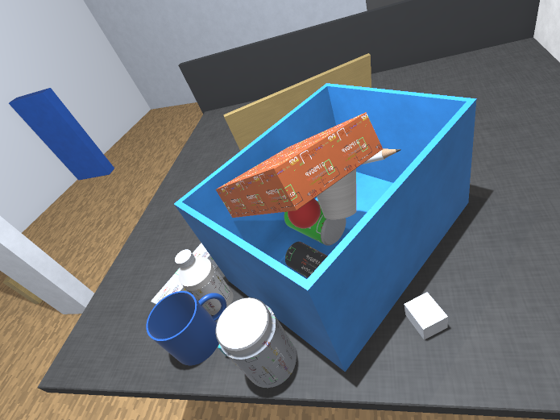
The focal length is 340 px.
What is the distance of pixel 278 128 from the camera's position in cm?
64.8

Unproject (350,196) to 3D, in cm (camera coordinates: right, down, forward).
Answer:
(12.2, -2.3, 58.1)

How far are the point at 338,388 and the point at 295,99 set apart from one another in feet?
1.921

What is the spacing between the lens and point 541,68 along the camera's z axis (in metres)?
0.890

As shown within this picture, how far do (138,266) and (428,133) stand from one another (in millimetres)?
694

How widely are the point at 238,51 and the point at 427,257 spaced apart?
3.162 feet

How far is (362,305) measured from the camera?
18.36 inches

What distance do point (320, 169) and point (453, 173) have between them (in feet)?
0.857

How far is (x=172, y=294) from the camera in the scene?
59.5cm

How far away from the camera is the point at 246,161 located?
0.621 meters

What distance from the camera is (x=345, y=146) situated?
17.47 inches

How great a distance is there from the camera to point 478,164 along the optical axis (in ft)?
2.345

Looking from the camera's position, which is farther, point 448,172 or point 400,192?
point 448,172

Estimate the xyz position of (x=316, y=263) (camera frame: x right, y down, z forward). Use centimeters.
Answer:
(6.4, 9.3, 59.3)

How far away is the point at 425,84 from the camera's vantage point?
3.338 feet

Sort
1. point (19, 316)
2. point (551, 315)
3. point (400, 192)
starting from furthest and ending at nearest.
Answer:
point (19, 316) → point (551, 315) → point (400, 192)

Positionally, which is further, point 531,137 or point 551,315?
point 531,137
